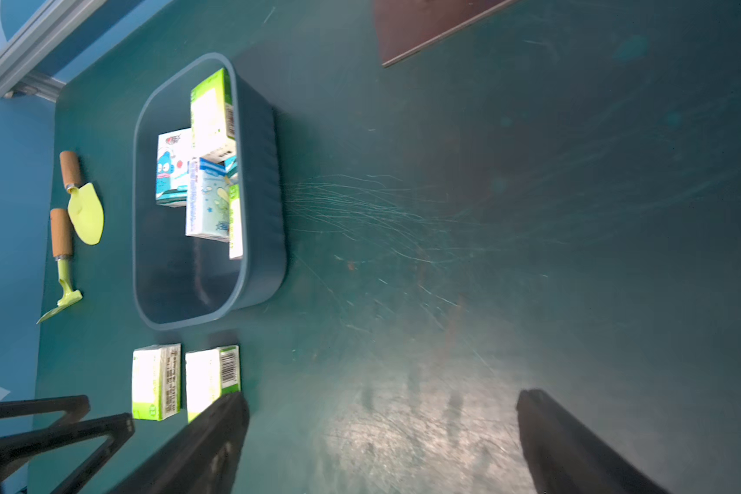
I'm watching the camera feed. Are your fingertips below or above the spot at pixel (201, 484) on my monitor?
The fingertips appear above the spot at pixel (201, 484) in the image.

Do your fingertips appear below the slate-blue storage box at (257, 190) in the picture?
Yes.

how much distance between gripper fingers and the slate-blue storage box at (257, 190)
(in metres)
Something like 0.229 metres.

